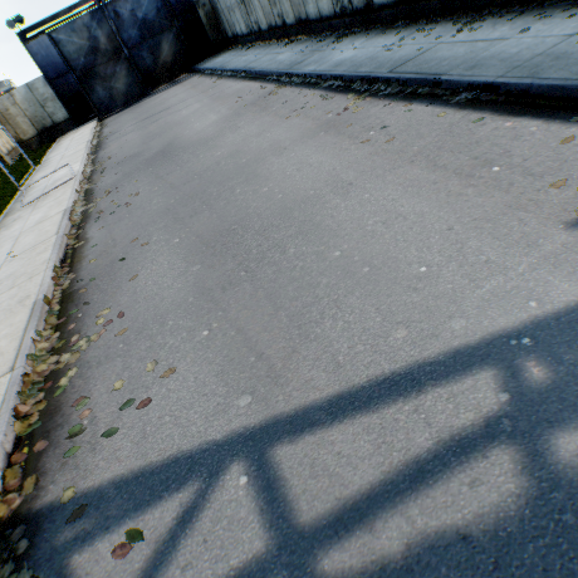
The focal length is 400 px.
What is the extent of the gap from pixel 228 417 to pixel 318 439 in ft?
2.74

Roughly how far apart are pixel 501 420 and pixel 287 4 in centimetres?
1945

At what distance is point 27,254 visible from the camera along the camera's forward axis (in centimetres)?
836

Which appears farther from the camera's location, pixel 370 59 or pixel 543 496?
pixel 370 59

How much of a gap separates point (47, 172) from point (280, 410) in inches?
694

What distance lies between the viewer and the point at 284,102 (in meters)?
10.7

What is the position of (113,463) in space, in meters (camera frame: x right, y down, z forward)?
(-1.52, 1.50, 3.41)

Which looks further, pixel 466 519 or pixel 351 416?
pixel 351 416

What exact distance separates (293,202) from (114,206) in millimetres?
5458

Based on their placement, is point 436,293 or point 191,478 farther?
point 436,293

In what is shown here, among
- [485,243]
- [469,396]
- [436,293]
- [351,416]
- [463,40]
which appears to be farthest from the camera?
[463,40]

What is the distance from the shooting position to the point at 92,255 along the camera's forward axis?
7.39 metres

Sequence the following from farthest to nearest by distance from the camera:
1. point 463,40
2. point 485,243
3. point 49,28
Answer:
point 49,28
point 463,40
point 485,243

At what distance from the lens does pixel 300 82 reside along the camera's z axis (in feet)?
38.6

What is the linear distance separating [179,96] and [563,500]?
22188 mm

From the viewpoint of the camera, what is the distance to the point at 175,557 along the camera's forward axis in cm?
263

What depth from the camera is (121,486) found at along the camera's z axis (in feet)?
10.5

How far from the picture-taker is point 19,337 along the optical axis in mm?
5446

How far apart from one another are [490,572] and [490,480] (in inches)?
17.8

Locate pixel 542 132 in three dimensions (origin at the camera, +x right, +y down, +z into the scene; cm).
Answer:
(296, -185, 491)

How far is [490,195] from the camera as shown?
435 cm

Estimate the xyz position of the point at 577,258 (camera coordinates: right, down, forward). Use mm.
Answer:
(2258, -248, 3338)

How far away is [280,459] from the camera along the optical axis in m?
2.90
